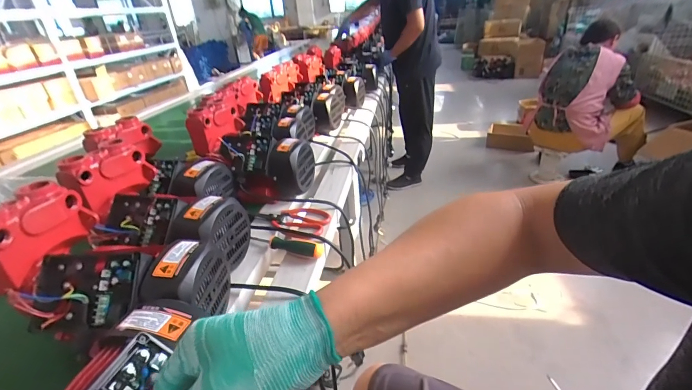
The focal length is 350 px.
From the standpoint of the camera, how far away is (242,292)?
52.7cm

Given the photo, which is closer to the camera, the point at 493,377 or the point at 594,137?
the point at 493,377

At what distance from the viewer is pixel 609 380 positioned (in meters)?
1.085

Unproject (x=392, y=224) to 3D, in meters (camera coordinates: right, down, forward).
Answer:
(0.246, 0.160, 1.854)

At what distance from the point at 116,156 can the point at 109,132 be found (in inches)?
5.70

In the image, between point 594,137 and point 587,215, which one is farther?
point 594,137

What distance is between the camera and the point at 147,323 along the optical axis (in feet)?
1.082

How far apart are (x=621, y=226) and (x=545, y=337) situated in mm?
1186

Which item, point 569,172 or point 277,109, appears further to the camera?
point 569,172

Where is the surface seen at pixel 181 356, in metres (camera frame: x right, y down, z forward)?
(-0.120, 0.118, 0.253)

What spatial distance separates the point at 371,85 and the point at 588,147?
116.2cm

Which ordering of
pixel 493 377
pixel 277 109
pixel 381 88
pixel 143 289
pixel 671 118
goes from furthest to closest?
pixel 671 118, pixel 381 88, pixel 493 377, pixel 277 109, pixel 143 289

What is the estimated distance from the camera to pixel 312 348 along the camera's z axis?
0.811 feet

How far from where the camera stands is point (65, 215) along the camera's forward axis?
1.452ft

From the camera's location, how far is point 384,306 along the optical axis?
27.7 cm

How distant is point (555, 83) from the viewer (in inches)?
68.63

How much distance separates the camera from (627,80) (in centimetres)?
167.8

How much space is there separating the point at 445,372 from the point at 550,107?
1406mm

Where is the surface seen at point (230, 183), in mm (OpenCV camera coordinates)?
(-238, -23, 715)

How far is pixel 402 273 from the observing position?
0.287m

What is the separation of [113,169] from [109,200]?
0.172 feet

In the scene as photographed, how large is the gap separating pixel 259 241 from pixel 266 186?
0.459ft

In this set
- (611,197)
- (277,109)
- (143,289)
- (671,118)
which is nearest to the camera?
(611,197)
